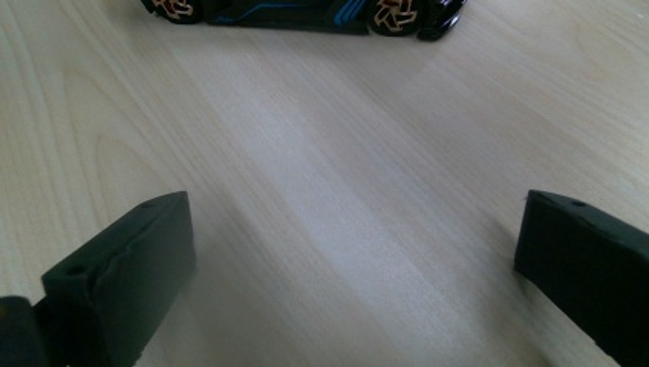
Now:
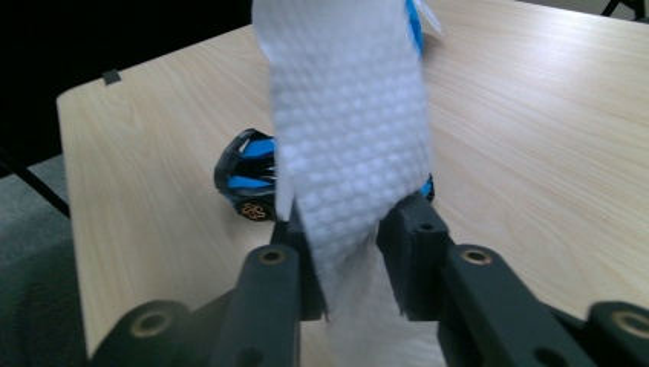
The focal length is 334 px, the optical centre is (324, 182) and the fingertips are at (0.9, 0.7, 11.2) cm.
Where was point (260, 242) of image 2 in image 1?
[191, 62]
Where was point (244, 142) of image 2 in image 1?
out of view
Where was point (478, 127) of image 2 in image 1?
out of view
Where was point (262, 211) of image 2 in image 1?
[187, 3]
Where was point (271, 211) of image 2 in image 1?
[206, 4]
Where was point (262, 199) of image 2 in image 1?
out of view
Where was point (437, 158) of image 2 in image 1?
out of view
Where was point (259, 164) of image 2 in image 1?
out of view
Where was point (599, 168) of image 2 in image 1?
out of view
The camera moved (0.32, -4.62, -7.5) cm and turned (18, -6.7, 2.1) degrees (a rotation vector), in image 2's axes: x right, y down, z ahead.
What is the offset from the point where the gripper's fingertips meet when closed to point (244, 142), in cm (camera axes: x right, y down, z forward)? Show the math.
In image 1: out of view, so can't triangulate
Depth ≈ 26.0 cm
Right of the camera = (x - centre x) * depth / focal length = (244 - 324) * 26.0 / 334 = -6.2 cm
Down from the camera = (y - centre y) * depth / focal length = (142 - 182) * 26.0 / 334 = -3.1 cm
From the fingertips = (right, down, depth) - fingertips = (-6.2, -3.1, 26.0) - (0.9, 0.7, 11.2) = (-7.1, -3.8, 14.8) cm
Between the fingers? no
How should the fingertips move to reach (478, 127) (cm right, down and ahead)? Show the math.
In image 1: out of view, so can't triangulate
Depth ≈ 28.2 cm
Right of the camera = (x - centre x) * depth / focal length = (478 - 324) * 28.2 / 334 = 13.0 cm
Down from the camera = (y - centre y) * depth / focal length = (127 - 182) * 28.2 / 334 = -4.6 cm
From the fingertips = (right, down, depth) - fingertips = (13.0, -4.6, 28.2) - (0.9, 0.7, 11.2) = (12.1, -5.3, 17.0) cm
Between the fingers? no
